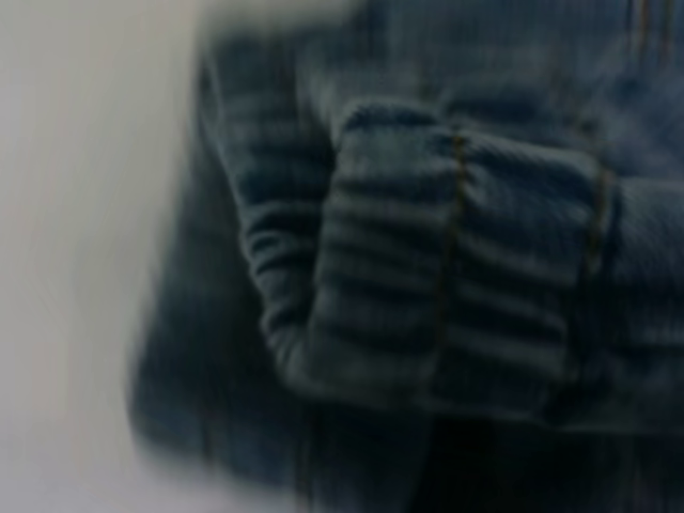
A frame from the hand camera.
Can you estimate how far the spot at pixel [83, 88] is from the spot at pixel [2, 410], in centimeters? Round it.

8 centimeters.

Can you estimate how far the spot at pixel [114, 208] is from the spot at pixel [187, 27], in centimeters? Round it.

5 centimeters.

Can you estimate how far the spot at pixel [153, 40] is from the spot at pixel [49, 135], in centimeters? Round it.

4 centimeters.

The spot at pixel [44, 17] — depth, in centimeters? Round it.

17 centimeters.

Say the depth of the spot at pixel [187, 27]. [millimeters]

177 millimeters.

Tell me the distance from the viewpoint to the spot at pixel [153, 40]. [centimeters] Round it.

18 centimeters.

